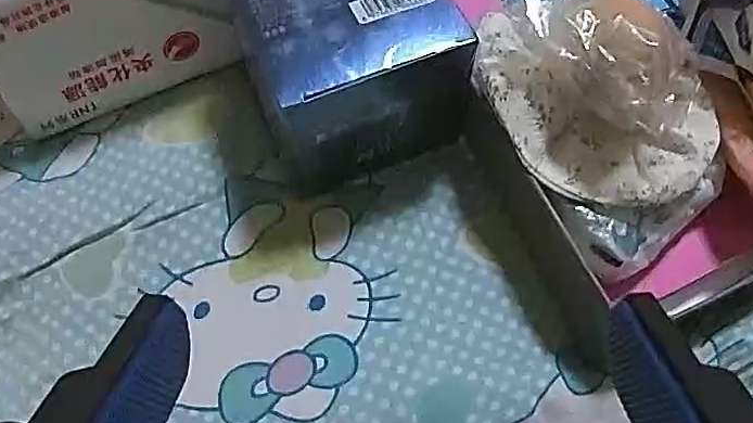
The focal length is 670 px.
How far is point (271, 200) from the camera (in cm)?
26.4
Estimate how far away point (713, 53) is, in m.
0.257
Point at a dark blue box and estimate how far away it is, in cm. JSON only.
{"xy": [357, 46], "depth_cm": 22.6}
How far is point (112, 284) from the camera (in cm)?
23.5
